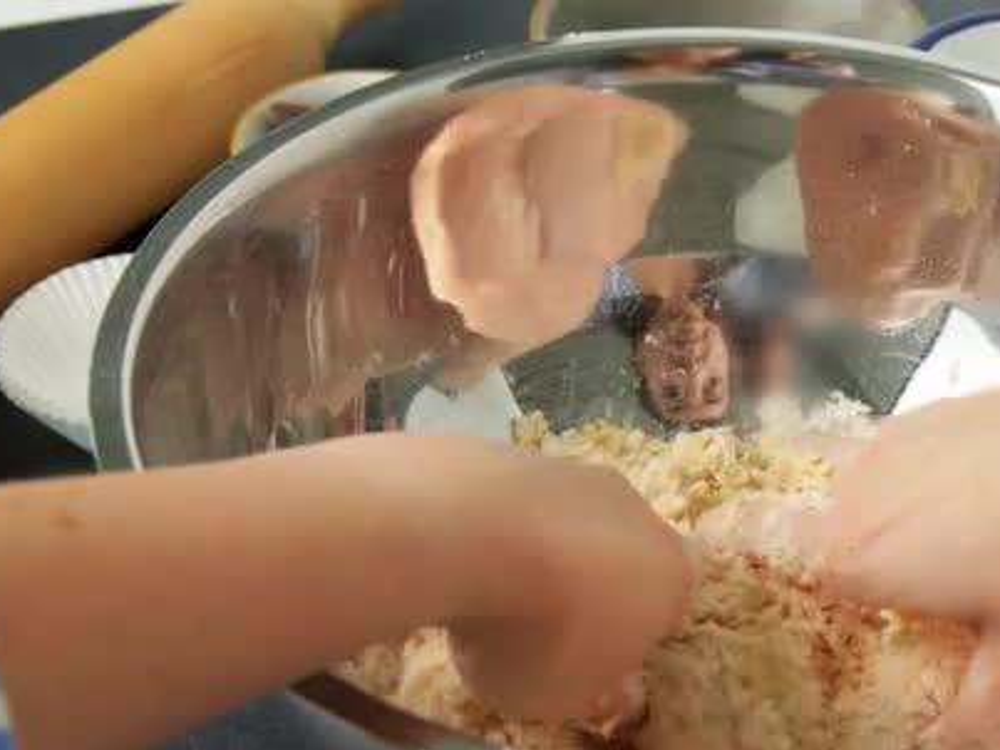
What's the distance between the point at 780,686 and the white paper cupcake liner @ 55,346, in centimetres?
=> Somewhere around 26.9 centimetres.
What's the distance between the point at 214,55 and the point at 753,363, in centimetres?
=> Somewhere around 23.2 centimetres.
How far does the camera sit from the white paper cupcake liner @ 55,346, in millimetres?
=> About 795 millimetres from the camera.
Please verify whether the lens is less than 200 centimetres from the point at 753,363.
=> Yes
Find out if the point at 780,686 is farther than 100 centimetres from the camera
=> No
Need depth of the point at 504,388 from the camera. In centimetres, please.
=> Maybe 80.5 centimetres.
